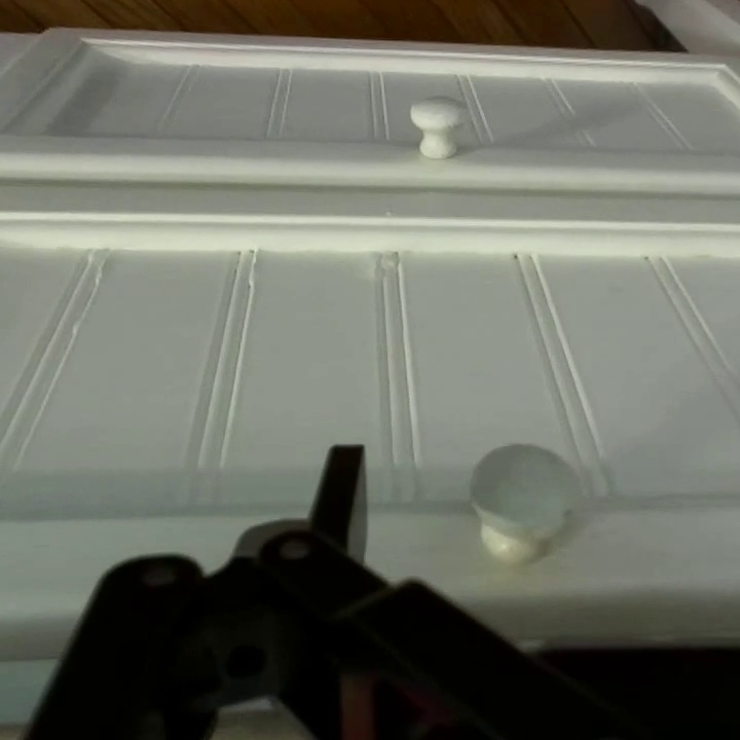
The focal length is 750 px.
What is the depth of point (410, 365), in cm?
25.1
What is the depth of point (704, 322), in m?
0.28
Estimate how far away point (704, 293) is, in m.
0.30
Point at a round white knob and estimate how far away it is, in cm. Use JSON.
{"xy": [526, 497], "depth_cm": 17.4}
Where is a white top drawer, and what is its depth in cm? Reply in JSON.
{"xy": [345, 359], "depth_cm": 25.2}
